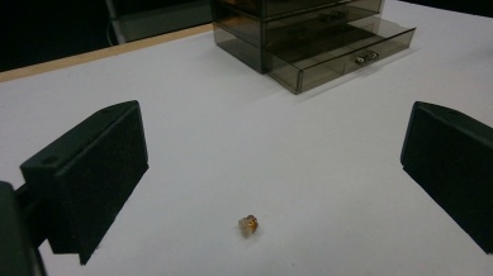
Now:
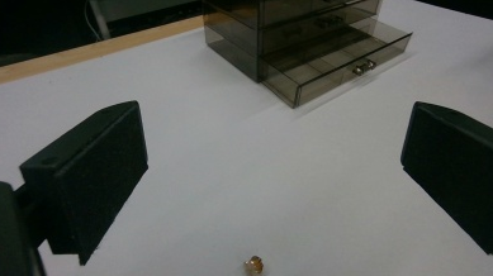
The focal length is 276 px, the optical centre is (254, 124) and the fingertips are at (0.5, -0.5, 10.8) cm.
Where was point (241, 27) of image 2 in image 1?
[247, 21]
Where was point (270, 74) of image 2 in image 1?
[274, 65]
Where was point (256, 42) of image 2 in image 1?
[260, 32]
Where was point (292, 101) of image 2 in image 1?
[294, 88]
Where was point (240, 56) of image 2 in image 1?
[246, 51]
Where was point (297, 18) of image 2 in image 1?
[299, 11]
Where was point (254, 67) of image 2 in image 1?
[258, 58]
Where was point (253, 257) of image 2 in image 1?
[248, 217]
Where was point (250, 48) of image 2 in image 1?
[254, 40]
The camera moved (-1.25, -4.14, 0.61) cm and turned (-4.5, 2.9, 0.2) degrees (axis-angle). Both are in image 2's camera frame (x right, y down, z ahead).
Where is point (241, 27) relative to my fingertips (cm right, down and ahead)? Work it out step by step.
Match in image 1: (247, 21)
Lens distortion: small
Without the rotation = (247, 21) rotated by (4.5, -2.9, -0.2) degrees = (232, -5)
Shift in y = -5 − 27 = -32 px
Pixels from centre = -5 − 124 = -129 px
Depth = (focal length × move down − pixels from centre × move ahead) ÷ shift = (276 × (-4.14) − (-129) × 0.61) ÷ (-32) = (-1142.64 − (-78.69)) ÷ (-32) = -1063.95 ÷ (-32) = 33.2 cm
Right of the camera = (x − centre x) × depth ÷ focal length = (241 − 254) × 33.2 ÷ 276 = -1.6 cm
Down from the camera = (y − centre y) × depth ÷ focal length = (27 − 124) × 33.2 ÷ 276 = -11.7 cm
From the fingertips = (right, down, depth) − fingertips = (-1.6, -11.7, 33.2) − (0.5, -0.5, 10.8) = (-2.1, -11.2, 22.4) cm
Would the fingertips close on that exact spot? no
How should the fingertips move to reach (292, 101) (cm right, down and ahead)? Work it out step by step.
Match in image 1: (294, 88)
Lens distortion: small
Without the rotation = (294, 88) rotated by (4.5, -2.9, -0.2) degrees = (280, 66)
Shift in y = 66 − 101 = -35 px
Pixels from centre = 66 − 124 = -58 px
Depth = (focal length × move down − pixels from centre × move ahead) ÷ shift = (276 × (-4.14) − (-58) × 0.61) ÷ (-35) = (-1142.64 − (-35.38)) ÷ (-35) = -1107.26 ÷ (-35) = 31.6 cm
Right of the camera = (x − centre x) × depth ÷ focal length = (292 − 254) × 31.6 ÷ 276 = 4.4 cm
Down from the camera = (y − centre y) × depth ÷ focal length = (101 − 124) × 31.6 ÷ 276 = -2.6 cm
From the fingertips = (right, down, depth) − fingertips = (4.4, -2.6, 31.6) − (0.5, -0.5, 10.8) = (3.9, -2.1, 20.8) cm
Would the fingertips close on that exact spot? no
